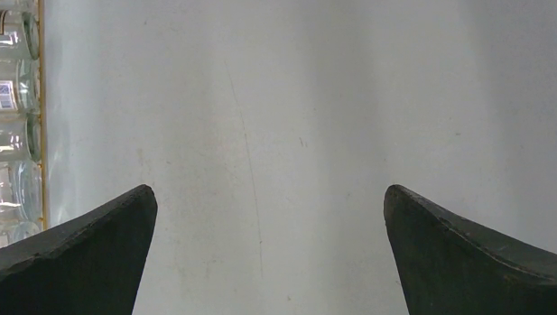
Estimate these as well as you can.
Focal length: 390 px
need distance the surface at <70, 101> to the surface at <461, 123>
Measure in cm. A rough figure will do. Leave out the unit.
56
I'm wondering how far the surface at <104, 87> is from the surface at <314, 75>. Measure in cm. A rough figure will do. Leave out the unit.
34
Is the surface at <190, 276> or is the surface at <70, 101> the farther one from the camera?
surface at <70, 101>
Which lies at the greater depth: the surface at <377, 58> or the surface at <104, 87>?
surface at <104, 87>
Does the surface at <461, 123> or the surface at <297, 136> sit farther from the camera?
surface at <297, 136>
